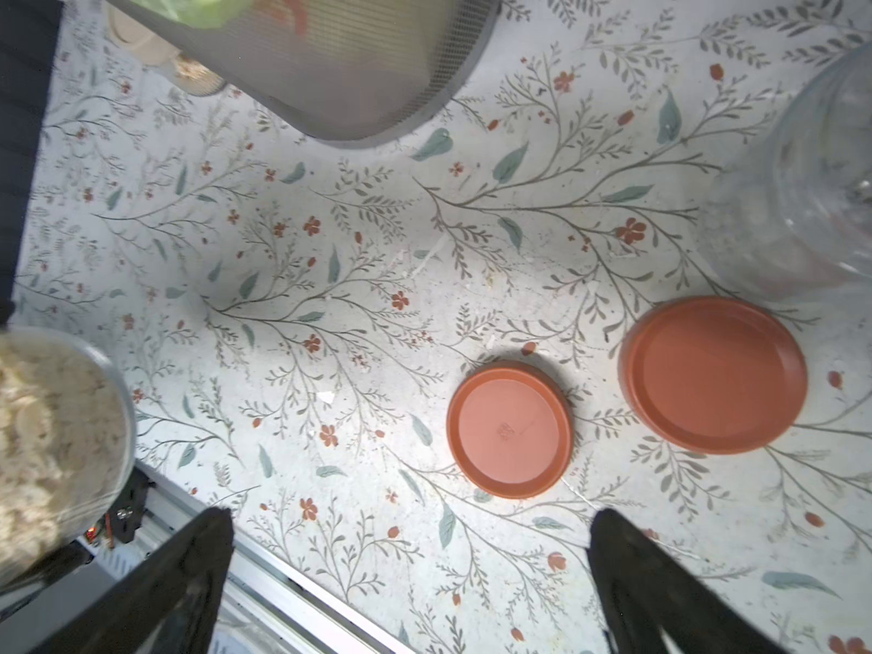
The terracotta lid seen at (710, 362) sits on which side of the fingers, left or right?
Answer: right
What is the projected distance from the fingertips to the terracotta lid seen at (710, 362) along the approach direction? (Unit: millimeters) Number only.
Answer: 111
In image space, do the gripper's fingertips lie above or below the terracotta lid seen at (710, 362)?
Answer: below
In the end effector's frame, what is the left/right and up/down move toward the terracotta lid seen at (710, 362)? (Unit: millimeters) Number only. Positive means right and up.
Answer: (164, -22)
